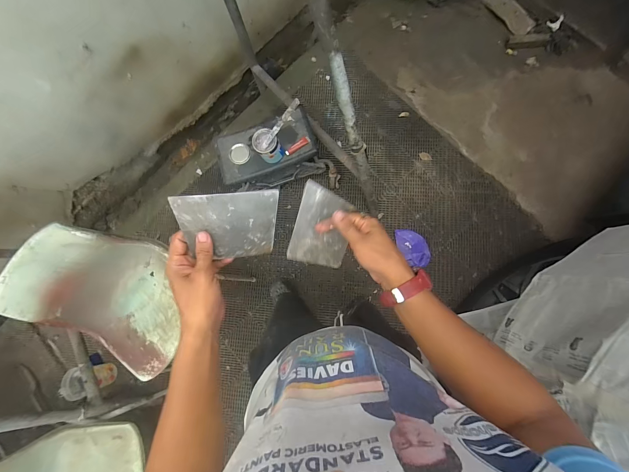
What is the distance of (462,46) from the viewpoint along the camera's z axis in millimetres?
1530

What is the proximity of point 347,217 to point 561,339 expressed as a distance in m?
0.656

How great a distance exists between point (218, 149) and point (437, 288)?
1262 millimetres

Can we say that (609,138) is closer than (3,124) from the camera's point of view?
No

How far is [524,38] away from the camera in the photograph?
4.594 feet

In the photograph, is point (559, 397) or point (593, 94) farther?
point (593, 94)

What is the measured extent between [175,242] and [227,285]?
3.918 feet

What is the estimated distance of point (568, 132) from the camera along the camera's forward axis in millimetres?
1392

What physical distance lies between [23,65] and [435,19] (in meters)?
1.913

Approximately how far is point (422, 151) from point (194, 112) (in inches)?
52.12

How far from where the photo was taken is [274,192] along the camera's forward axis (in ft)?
1.304

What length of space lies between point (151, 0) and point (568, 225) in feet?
6.838

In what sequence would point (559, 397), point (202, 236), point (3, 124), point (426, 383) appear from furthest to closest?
point (3, 124) > point (559, 397) > point (202, 236) > point (426, 383)

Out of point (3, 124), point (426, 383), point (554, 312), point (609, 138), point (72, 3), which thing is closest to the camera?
point (426, 383)

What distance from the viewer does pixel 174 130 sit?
1624mm

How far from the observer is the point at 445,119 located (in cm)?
150.9

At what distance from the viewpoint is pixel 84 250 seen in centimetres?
96.1

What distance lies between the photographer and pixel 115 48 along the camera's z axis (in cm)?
111.5

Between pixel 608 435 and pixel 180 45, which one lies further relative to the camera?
pixel 180 45

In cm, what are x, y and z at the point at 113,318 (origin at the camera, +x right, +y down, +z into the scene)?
(-82.9, 33.9, 112.6)

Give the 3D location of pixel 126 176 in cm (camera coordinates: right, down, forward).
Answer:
(-113.7, -36.2, 165.2)

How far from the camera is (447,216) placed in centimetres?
140.2

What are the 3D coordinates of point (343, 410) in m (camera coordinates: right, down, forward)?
(0.031, 0.190, 0.297)
